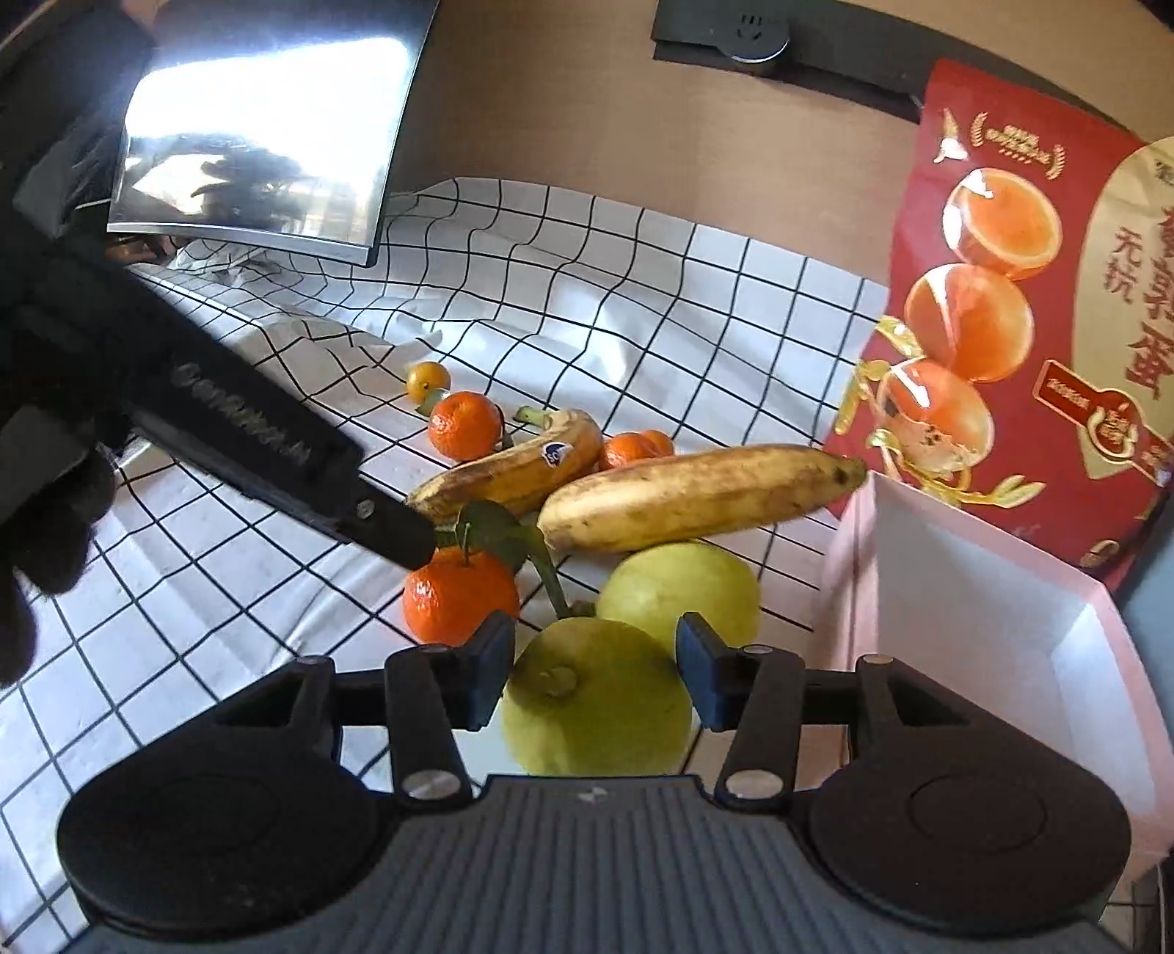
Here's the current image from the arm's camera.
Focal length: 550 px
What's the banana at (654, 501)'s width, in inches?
My estimate is 1.2 inches.

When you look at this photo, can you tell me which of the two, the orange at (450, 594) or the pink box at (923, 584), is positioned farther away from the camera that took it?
My answer is the pink box.

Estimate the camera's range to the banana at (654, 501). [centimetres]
Its depth is about 19.8 centimetres.

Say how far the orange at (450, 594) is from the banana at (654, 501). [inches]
Estimated: 3.3 inches.

